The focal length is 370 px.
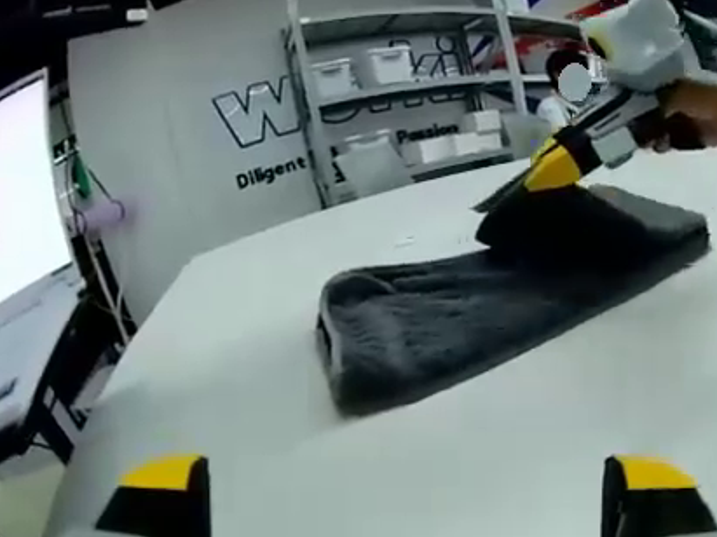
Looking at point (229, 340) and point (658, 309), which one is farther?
point (229, 340)

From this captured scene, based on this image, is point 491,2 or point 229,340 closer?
point 229,340

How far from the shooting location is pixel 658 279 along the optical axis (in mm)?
267

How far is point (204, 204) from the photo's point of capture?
2453mm

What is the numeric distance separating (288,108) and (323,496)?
2674 mm

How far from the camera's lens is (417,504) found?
15.5cm

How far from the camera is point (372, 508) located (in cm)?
16.1

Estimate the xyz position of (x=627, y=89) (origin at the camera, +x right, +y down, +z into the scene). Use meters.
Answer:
(0.207, -0.153, 0.212)

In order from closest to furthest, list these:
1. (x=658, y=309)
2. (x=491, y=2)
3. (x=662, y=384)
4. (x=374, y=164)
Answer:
1. (x=662, y=384)
2. (x=658, y=309)
3. (x=374, y=164)
4. (x=491, y=2)

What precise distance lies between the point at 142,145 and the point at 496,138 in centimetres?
257.4

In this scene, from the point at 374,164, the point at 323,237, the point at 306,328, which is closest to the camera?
the point at 306,328

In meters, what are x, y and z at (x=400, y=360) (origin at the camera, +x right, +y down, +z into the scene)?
(0.029, 0.065, 0.254)

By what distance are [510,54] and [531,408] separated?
285.8 cm

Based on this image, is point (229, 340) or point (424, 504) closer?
point (424, 504)

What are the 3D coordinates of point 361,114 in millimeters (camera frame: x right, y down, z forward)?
(-10, -1128, 2534)

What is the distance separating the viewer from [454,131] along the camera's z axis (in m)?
2.73

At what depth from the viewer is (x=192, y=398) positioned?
1.049ft

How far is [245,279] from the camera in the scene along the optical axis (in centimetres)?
67.8

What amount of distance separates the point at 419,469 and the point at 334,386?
0.338 ft

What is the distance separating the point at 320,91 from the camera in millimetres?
2085

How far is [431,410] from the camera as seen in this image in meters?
0.22

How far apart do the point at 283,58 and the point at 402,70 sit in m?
0.95

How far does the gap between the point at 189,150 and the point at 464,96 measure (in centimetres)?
214.9
